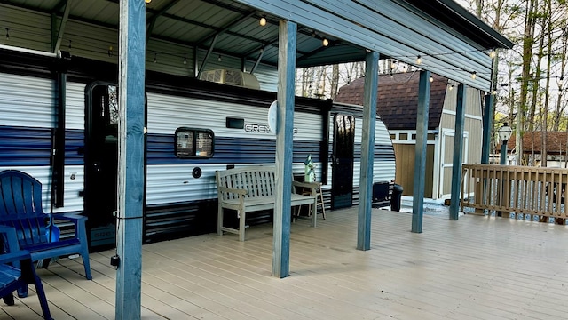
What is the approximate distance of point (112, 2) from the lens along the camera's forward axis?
619cm

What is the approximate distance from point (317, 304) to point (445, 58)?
5.33m

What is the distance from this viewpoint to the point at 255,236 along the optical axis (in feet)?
20.3

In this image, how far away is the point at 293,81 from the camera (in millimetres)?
4352

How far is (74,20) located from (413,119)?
10.1 m

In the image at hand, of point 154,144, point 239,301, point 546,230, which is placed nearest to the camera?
point 239,301

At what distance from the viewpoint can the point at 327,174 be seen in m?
8.38

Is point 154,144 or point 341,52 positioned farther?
point 341,52

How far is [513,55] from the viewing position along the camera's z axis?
17969 mm

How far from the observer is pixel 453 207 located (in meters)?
8.14

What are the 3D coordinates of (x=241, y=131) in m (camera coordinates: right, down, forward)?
(-0.69, -0.47, 6.70)

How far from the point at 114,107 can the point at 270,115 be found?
2071mm

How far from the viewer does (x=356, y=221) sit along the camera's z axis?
7.54m

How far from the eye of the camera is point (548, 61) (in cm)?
1531

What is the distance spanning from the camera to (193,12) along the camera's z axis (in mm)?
6734

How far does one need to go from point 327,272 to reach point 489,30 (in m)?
6.08

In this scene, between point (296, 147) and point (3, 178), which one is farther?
point (296, 147)

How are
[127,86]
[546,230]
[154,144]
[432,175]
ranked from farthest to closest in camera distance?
[432,175] > [546,230] > [154,144] > [127,86]

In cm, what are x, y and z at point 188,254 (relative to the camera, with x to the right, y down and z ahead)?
(-117, 116, 505)

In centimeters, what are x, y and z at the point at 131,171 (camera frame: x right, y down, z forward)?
(-110, 8, 297)

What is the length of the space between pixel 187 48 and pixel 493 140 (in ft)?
65.6

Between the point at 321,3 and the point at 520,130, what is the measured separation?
520 inches

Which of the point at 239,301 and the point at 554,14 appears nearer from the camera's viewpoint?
the point at 239,301
